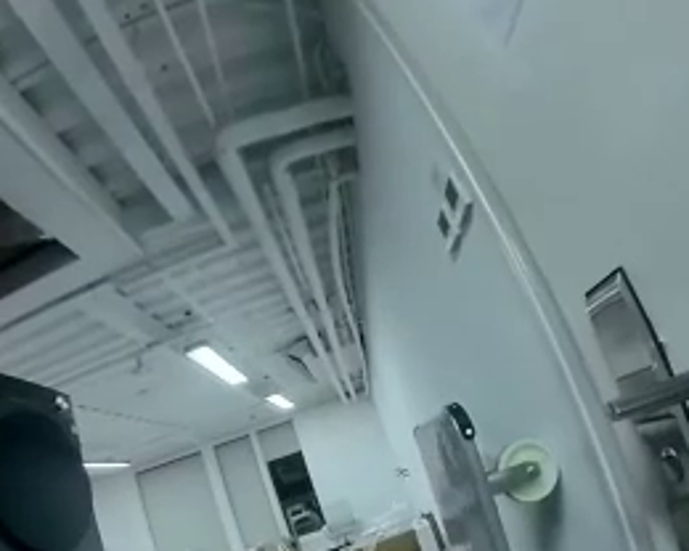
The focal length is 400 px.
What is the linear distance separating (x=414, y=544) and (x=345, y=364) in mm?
1859

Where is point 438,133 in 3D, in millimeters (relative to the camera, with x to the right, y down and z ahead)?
(167, -264, 729)

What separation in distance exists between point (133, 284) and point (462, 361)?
1.824 m

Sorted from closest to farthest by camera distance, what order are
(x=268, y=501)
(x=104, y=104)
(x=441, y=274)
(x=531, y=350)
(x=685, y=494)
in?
(x=685, y=494) < (x=531, y=350) < (x=441, y=274) < (x=104, y=104) < (x=268, y=501)

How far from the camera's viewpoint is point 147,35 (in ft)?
4.016

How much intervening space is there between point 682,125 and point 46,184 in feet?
5.742

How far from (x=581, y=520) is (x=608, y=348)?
1.389 feet

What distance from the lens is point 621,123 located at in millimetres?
309

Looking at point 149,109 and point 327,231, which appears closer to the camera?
point 149,109

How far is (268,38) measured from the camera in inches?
53.25

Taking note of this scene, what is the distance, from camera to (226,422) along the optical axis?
14.256 feet

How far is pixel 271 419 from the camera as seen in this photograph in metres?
4.615

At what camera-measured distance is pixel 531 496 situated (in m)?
0.620

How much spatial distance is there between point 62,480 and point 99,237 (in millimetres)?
1039

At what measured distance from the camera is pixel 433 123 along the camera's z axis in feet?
2.426

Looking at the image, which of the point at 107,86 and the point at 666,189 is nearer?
the point at 666,189

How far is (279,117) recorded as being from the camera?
1.422 m

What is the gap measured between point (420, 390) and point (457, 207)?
1.188m

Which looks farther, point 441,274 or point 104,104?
point 104,104

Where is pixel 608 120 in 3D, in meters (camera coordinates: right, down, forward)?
(0.233, -0.151, 0.324)

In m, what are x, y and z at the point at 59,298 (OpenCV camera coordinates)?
(-1.497, 0.057, 1.913)

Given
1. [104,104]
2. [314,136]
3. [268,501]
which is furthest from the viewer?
[268,501]

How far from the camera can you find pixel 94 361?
9.121ft
